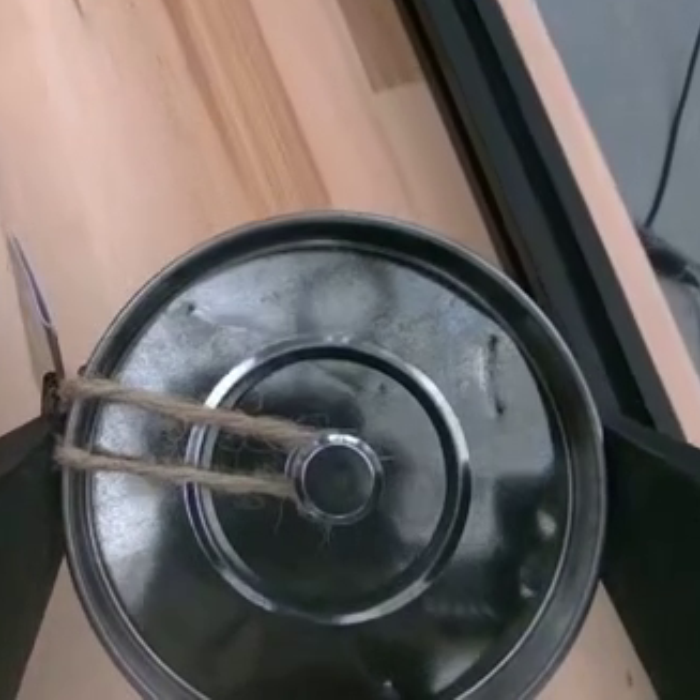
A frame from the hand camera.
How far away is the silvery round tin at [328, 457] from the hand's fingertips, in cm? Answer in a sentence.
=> Measured at the fingertips, my distance to the silvery round tin at [328, 457] is 0.3 cm.
